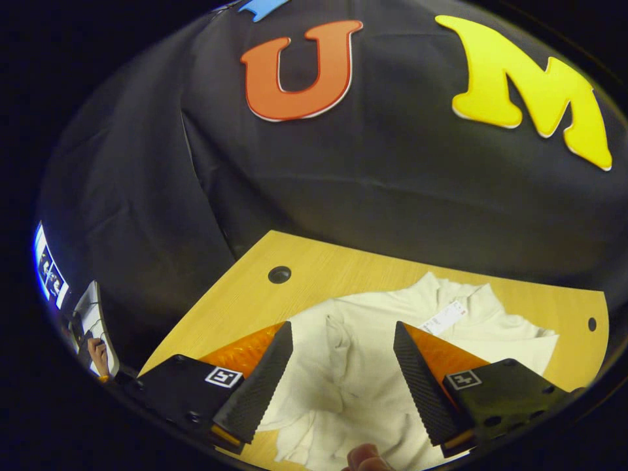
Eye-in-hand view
Compare the depth of the point at (243, 99) and the point at (369, 119). Which is farther?
Options: the point at (369, 119) | the point at (243, 99)
Answer:
the point at (243, 99)
Compare the depth of the point at (199, 174) and the white tag at (446, 318). Which is farther?
Options: the white tag at (446, 318) | the point at (199, 174)
Answer:
the point at (199, 174)
Compare the depth of the point at (375, 242) and the point at (452, 99). Which is farther?
Options: the point at (375, 242) | the point at (452, 99)
Answer:
the point at (375, 242)
